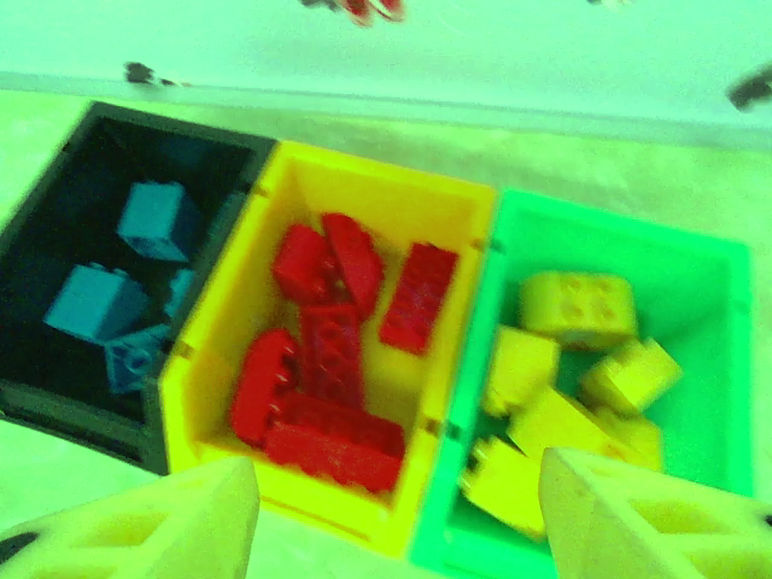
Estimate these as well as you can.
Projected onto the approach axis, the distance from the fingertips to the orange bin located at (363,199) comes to 19.2 cm.
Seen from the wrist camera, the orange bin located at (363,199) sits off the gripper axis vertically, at 0.8 cm up.
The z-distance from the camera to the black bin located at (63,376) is 28.4 cm.
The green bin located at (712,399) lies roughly 17.8 cm from the fingertips.
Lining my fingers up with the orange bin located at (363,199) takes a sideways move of 1.6 cm to the left.
